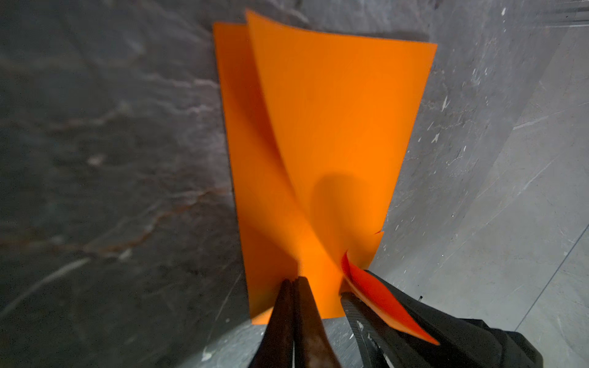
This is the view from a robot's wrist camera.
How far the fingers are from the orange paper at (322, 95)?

~3 inches

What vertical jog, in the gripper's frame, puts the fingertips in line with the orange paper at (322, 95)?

up: 3 inches

